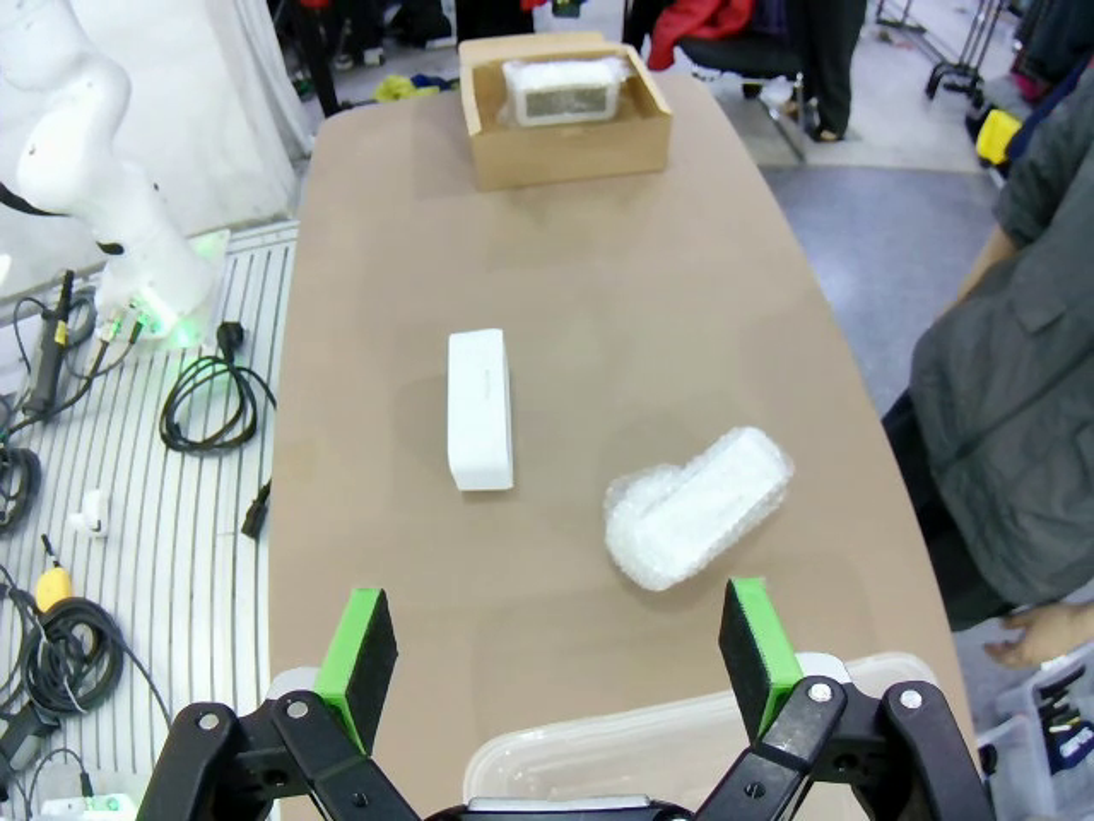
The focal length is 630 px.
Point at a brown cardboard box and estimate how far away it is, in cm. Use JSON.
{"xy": [566, 147], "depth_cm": 69.5}
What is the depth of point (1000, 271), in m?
0.555
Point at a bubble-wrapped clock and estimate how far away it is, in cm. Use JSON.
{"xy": [701, 507], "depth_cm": 44.3}
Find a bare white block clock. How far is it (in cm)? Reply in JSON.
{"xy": [479, 411], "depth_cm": 50.2}
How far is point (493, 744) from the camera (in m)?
0.354
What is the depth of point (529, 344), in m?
0.620
